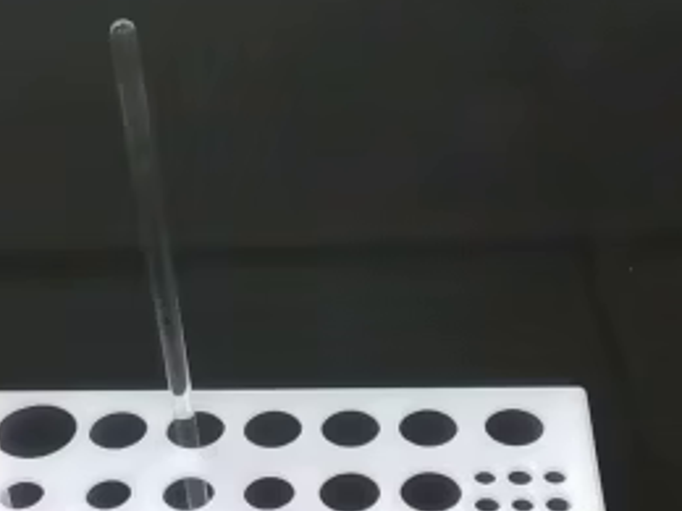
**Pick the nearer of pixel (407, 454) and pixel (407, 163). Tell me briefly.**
Should be pixel (407, 454).

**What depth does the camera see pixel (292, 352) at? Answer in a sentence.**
The depth is 0.754 m.

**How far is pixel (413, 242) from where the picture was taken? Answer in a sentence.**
That's 0.820 m.

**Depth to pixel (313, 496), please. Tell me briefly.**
0.557 m.

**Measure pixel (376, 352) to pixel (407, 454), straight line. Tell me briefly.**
Around 0.183 m, point to point.

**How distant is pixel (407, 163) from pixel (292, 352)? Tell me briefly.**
Looks like 0.166 m.

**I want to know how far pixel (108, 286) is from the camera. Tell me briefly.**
Somewhere near 0.792 m.

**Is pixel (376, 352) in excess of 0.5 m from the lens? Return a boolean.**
true

